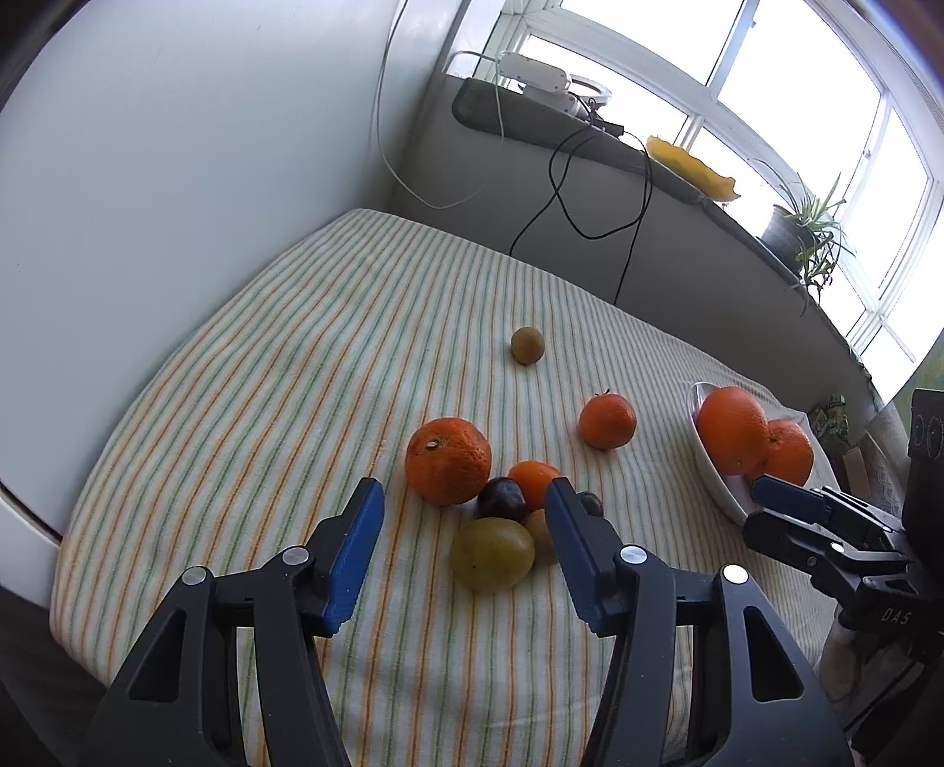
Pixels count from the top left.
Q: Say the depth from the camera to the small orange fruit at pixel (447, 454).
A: 14.3 cm
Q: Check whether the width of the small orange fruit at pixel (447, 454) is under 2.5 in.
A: yes
